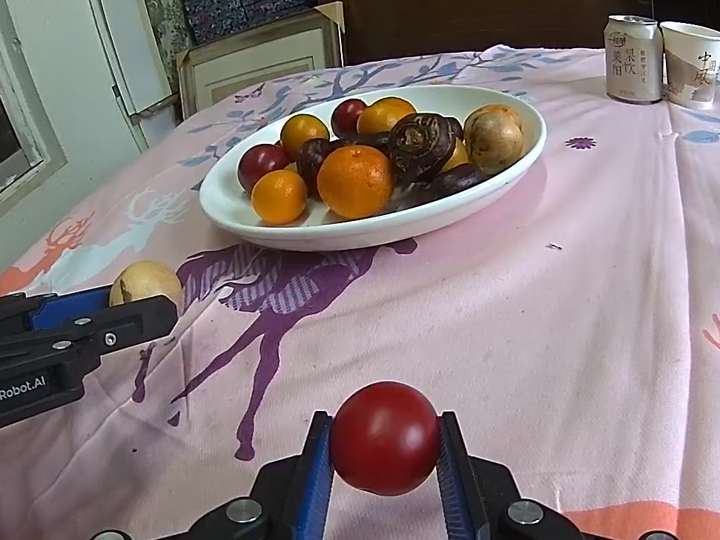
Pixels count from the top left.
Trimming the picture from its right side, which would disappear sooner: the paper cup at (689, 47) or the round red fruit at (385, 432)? the paper cup
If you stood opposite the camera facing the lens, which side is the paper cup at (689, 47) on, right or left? left
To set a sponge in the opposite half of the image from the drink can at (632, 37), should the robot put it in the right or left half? left
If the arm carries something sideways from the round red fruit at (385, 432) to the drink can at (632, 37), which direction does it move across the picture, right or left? right
